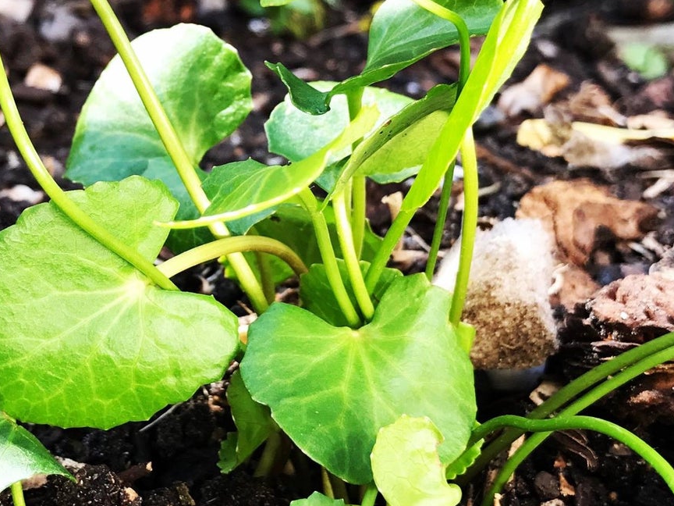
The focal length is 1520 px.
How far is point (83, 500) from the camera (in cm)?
25.5
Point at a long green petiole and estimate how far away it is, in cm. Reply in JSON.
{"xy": [143, 90], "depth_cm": 24.0}
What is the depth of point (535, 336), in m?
0.29
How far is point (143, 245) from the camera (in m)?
0.23
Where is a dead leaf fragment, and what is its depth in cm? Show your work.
Location: (585, 216)
Opposite edges: (518, 207), (652, 224)
Apparent size = sqrt((652 - 518)^2 + (224 - 207)^2) = 135 px
Physical size ≈ 3.1 cm
Depth = focal length * physical size / apparent size = 1520 * 3.1 / 135 = 34.9 cm
